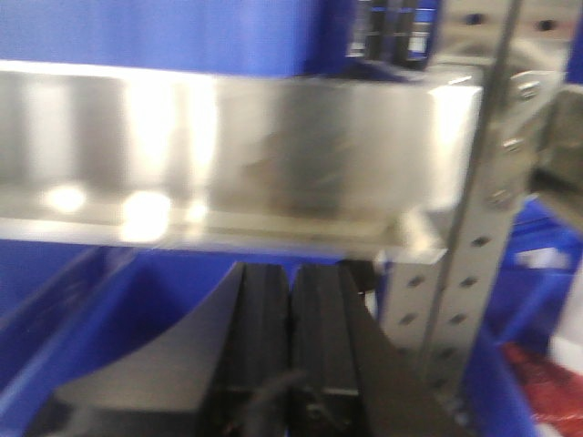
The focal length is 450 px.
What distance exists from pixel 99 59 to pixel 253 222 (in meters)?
0.141

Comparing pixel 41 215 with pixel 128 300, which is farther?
pixel 128 300

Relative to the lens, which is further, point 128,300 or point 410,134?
point 128,300

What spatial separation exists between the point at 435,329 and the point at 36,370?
0.481 m

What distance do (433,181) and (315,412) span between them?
240 millimetres

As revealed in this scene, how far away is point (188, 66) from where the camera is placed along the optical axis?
0.928 feet

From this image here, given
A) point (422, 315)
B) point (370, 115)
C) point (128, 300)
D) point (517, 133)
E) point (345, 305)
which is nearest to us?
point (345, 305)

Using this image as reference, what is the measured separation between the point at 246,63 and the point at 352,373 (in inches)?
9.58

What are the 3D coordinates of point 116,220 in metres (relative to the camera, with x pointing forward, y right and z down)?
(0.267, -0.097, 0.013)

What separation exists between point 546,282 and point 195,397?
962 millimetres

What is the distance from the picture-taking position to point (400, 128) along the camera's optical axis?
25.7cm

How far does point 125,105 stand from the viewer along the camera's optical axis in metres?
0.244

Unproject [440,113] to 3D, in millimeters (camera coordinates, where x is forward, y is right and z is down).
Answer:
(274, 96, -51)

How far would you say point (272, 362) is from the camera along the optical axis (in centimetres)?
7.7

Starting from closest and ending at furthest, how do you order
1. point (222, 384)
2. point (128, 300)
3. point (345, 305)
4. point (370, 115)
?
point (222, 384) < point (345, 305) < point (370, 115) < point (128, 300)

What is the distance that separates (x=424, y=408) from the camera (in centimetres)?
6.3

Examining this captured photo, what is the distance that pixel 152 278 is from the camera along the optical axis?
0.898m

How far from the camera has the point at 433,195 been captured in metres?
0.291

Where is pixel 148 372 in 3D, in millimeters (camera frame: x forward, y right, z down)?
(64, -19, 25)

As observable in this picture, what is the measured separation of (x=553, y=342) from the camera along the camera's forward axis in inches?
34.47

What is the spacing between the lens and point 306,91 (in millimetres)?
236

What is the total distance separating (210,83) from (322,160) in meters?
0.074

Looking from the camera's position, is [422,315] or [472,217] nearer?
[472,217]
